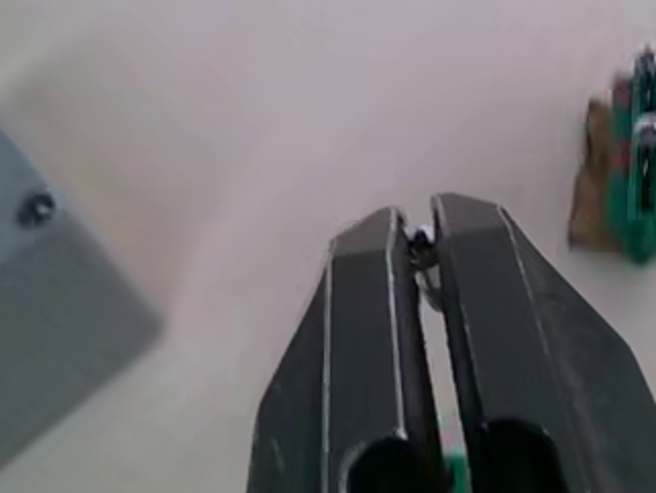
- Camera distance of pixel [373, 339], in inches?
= 3
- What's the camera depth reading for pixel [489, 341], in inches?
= 3
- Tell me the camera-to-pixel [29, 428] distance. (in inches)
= 6
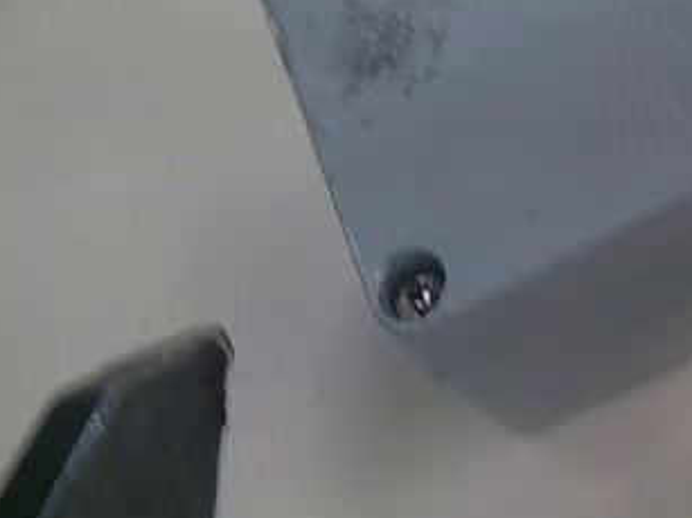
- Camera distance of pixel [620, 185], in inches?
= 3
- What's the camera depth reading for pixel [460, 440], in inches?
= 5
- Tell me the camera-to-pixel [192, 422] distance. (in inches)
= 4
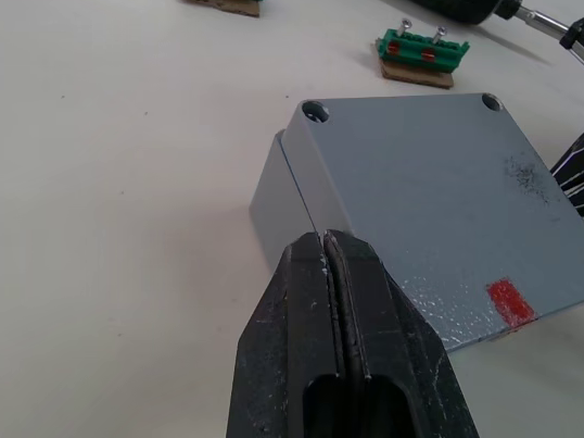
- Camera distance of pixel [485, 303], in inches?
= 4
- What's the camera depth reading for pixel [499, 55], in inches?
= 11
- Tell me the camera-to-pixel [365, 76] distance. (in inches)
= 9
